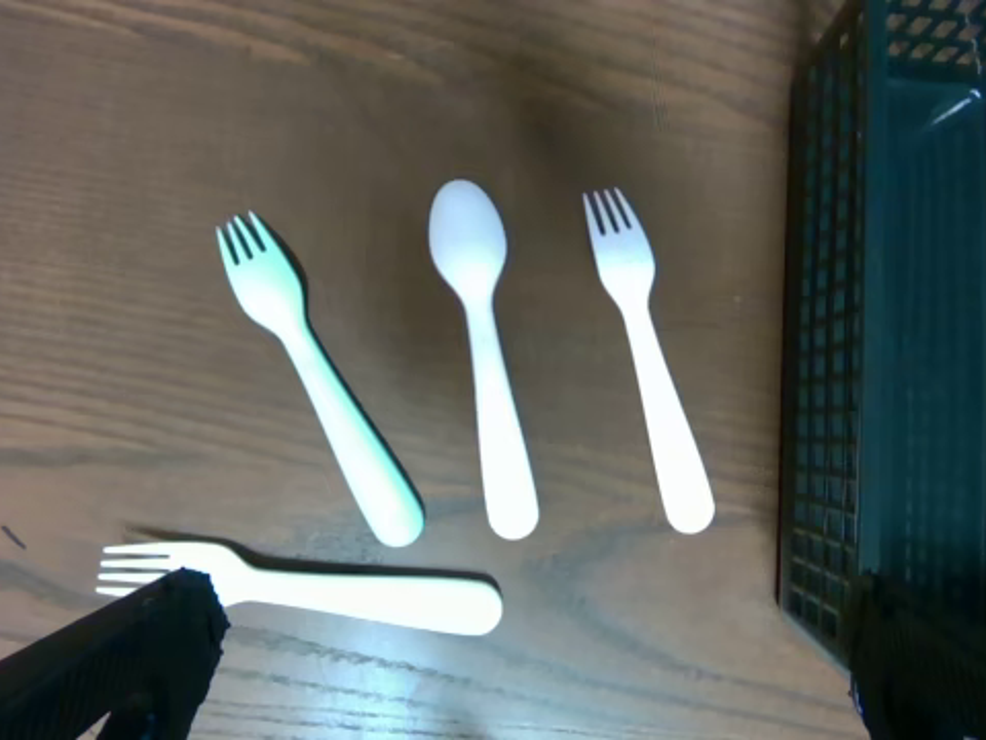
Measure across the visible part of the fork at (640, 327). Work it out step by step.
True size ~ 15.8 cm
Endpoints: (607, 192), (692, 531)
Size in pixels = sqrt((692 - 607)**2 + (531 - 192)**2) = 349 px
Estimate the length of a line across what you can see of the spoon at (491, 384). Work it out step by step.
True size ~ 16.0 cm
Endpoints: (457, 182), (517, 539)
Size in pixels = sqrt((517 - 457)**2 + (539 - 182)**2) = 362 px
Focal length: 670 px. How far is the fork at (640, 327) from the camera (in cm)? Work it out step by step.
Distance = focal length * true size / size in pixels = 670 * 15.8 / 349 = 30.3 cm
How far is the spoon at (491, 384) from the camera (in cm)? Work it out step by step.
Distance = focal length * true size / size in pixels = 670 * 16.0 / 362 = 29.6 cm
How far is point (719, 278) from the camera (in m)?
0.311
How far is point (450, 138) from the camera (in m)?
0.304
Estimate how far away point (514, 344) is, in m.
0.298
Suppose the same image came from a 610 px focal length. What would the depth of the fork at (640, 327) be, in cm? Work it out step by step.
Distance = focal length * true size / size in pixels = 610 * 15.8 / 349 = 27.6 cm
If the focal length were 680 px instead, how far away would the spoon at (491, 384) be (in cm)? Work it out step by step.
Distance = focal length * true size / size in pixels = 680 * 16.0 / 362 = 30.1 cm
